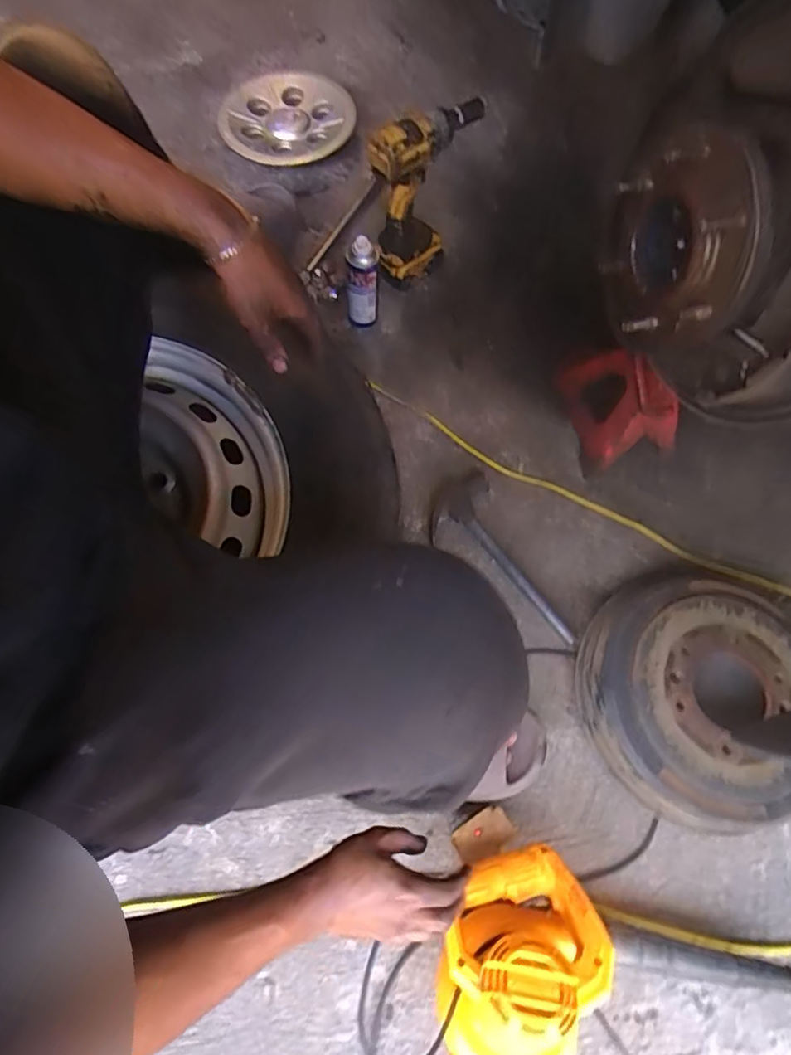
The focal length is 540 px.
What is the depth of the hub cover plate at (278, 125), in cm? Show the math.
Opposite edges: (217, 117), (357, 117)
True size ≈ 26.5 cm
Size in the image = 357 − 217 = 140 px
Depth = focal length × true size ÷ size in the image = 540 × 26.5 ÷ 140 = 102.2 cm
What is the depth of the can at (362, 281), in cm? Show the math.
Opposite edges: (361, 235), (361, 328)
True size ≈ 14.7 cm
Size in the image = 328 − 235 = 93 px
Depth = focal length × true size ÷ size in the image = 540 × 14.7 ÷ 93 = 85.4 cm
